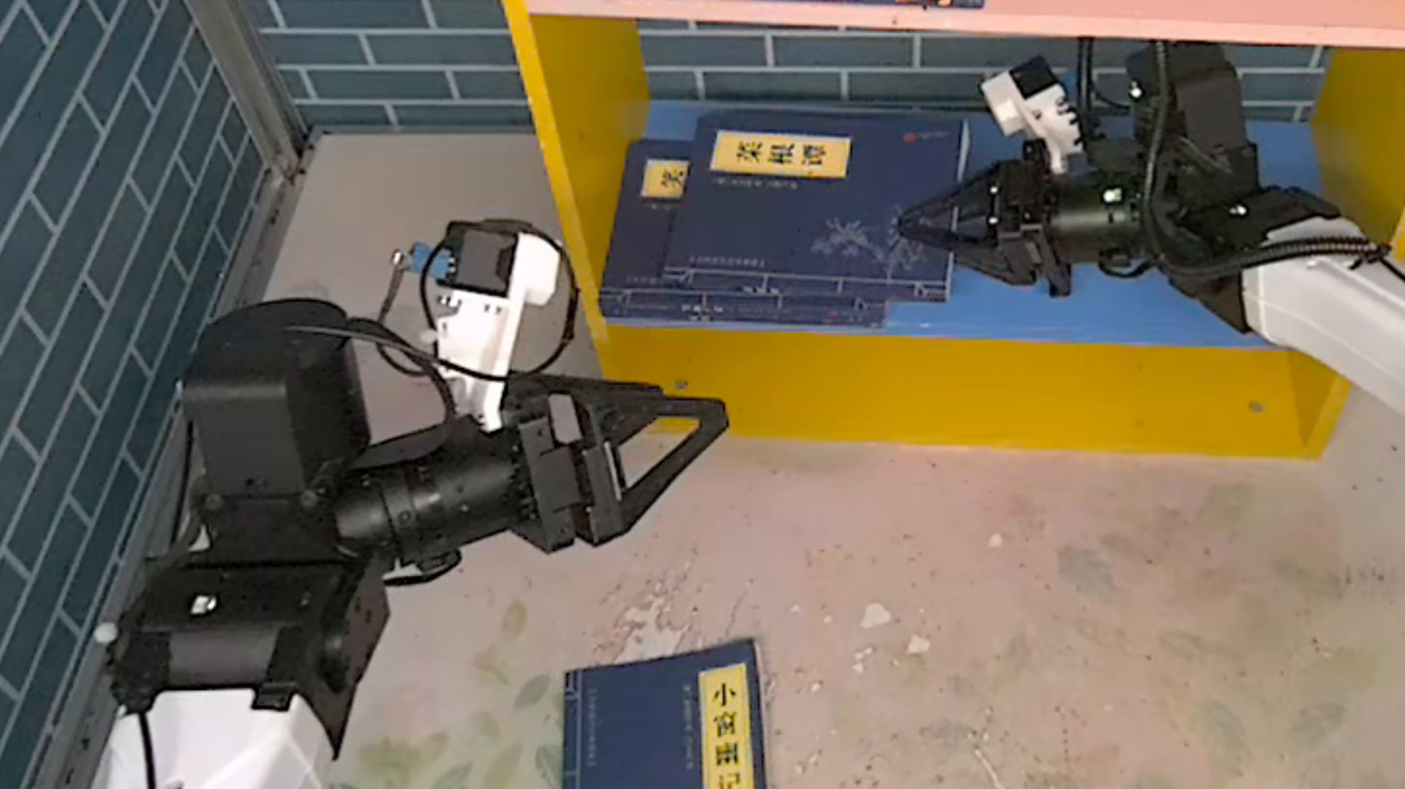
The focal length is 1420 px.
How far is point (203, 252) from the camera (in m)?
1.169
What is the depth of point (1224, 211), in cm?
79.2
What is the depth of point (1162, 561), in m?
0.983
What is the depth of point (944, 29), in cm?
73.6
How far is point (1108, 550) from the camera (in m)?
0.991
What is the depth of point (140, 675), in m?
0.514
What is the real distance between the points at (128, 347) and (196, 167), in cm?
17.9
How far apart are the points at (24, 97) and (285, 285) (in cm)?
27.4
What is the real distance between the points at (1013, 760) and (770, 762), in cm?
15.2
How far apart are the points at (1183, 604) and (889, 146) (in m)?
0.368
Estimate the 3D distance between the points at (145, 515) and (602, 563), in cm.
37.2
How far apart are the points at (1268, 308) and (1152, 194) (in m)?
0.104
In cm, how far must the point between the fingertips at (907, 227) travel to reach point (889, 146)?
6.1
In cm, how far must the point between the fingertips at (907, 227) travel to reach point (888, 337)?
7.4
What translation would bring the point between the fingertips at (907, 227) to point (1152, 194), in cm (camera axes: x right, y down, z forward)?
14.2, -1.6, -10.4
